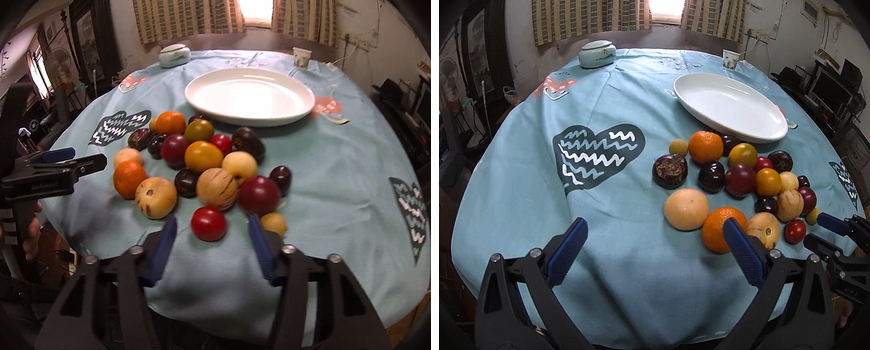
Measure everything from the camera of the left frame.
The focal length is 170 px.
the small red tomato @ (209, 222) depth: 5.4 inches
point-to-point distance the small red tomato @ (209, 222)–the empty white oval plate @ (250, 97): 10.7 inches
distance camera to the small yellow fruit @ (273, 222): 5.3 inches
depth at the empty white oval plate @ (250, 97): 12.0 inches
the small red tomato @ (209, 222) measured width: 1.3 inches
